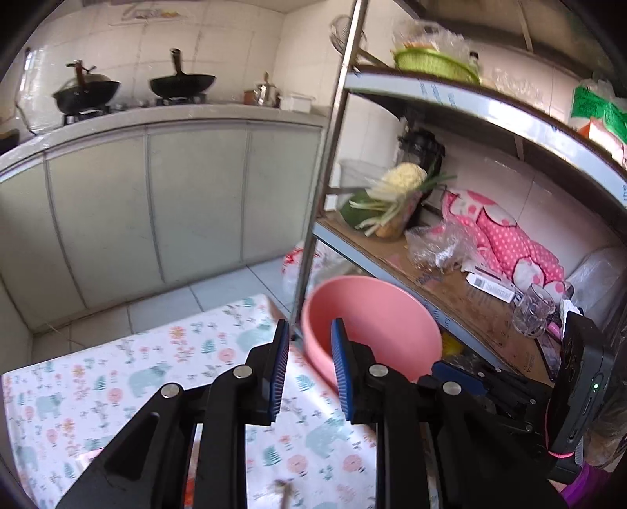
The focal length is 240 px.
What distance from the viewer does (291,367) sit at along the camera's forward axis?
0.972ft

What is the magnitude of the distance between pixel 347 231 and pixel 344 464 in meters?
0.49

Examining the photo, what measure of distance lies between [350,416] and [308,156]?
1146 millimetres

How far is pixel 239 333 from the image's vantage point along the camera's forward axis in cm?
32.7

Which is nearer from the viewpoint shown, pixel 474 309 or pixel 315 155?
pixel 474 309

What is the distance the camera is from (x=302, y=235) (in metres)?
1.34

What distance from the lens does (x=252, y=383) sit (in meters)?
0.07

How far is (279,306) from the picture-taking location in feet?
3.44

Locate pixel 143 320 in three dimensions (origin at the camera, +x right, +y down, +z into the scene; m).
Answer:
(-0.704, 0.226, 0.808)

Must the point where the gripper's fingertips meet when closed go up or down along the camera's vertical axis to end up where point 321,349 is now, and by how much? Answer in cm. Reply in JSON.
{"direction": "down", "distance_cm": 6.7}

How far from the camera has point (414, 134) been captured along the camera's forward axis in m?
0.59

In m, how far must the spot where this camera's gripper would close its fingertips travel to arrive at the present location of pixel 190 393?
0.08

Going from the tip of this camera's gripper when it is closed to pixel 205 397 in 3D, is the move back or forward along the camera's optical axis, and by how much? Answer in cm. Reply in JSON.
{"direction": "back", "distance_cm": 6.1}

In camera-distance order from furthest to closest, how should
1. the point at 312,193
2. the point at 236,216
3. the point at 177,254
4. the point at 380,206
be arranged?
the point at 312,193 > the point at 236,216 > the point at 177,254 > the point at 380,206

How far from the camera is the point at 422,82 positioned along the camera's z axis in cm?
31.2

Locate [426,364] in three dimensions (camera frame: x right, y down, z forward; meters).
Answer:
(0.176, 0.151, 0.319)

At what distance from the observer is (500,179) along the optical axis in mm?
533

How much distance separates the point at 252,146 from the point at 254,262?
1.934 feet

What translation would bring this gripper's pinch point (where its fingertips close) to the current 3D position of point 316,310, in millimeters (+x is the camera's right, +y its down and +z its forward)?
(6, 33, 237)

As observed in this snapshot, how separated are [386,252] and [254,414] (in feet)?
1.66

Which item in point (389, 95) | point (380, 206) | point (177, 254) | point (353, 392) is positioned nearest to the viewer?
point (353, 392)

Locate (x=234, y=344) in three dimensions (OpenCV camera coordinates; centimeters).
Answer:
(-10.9, 10.8, 31.1)

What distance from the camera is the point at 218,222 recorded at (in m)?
0.95

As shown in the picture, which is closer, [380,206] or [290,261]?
[380,206]

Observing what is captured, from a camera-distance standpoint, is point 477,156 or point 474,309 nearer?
point 474,309

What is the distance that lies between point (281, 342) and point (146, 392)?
10.04 inches

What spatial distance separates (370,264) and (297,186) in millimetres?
739
